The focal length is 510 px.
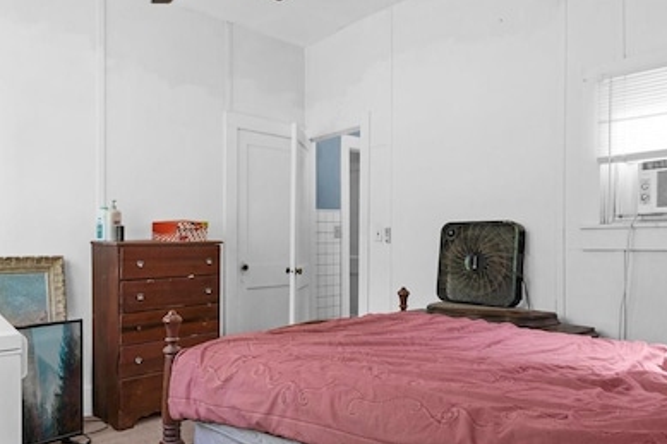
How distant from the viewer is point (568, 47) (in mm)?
3225

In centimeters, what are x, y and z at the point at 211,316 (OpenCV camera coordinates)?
(-92, 71, 381)

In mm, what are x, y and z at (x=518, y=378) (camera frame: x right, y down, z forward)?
(578, 492, 1637)

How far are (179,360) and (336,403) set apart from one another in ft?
2.69

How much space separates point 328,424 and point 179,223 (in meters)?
2.68

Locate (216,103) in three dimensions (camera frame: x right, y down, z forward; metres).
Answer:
(-1.01, -1.01, 4.38)

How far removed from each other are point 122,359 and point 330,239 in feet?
9.13

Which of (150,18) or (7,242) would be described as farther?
(150,18)

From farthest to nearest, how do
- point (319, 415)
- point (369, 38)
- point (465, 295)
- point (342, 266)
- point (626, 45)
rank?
1. point (342, 266)
2. point (369, 38)
3. point (465, 295)
4. point (626, 45)
5. point (319, 415)

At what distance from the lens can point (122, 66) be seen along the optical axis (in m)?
3.83

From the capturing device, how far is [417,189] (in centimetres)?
400

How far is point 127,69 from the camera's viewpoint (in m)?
3.86

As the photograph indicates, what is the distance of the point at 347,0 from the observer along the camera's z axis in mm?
4114

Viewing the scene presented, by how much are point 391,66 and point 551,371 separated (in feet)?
10.0

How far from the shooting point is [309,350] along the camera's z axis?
1834mm

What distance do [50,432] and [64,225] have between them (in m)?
1.36

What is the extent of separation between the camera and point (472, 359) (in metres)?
1.89

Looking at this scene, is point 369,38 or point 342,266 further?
point 342,266

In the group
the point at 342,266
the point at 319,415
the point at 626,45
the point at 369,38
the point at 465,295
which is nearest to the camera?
the point at 319,415

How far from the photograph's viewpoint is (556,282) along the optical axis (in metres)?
3.24

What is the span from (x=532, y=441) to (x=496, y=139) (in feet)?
9.07

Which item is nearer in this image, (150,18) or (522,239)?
(522,239)

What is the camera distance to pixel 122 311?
3.31 meters
